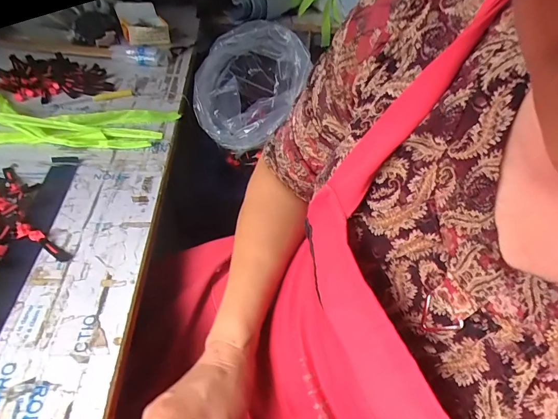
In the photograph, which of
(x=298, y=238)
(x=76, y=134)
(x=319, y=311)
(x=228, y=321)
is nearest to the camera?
(x=319, y=311)

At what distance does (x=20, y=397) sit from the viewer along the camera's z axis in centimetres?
34.9

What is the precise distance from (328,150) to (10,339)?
14.80 inches

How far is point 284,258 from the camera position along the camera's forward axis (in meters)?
0.381

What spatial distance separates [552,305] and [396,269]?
0.080 meters

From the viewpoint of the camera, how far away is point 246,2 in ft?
3.548

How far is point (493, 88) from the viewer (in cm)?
18.5

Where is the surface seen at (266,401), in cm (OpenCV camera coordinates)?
(-1.1, 17.3, 33.4)

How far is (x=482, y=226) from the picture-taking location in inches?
7.84

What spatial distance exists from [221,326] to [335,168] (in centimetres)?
18.6

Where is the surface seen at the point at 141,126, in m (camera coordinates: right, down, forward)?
(-0.244, -0.146, 0.664)

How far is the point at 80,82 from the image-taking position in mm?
734

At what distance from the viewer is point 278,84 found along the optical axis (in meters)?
0.668

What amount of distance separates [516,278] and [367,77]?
0.149 meters

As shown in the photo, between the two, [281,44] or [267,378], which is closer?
[267,378]

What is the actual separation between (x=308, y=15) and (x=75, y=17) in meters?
0.736

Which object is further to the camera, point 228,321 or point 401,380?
point 228,321

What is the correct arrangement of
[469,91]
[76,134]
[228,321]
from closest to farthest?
[469,91] → [228,321] → [76,134]

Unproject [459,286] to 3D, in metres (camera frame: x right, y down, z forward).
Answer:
(0.098, 0.042, 0.201)

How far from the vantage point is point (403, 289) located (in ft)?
0.734

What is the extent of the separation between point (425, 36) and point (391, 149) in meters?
0.066

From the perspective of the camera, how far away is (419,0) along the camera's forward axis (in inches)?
8.35

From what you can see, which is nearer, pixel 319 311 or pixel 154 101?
pixel 319 311
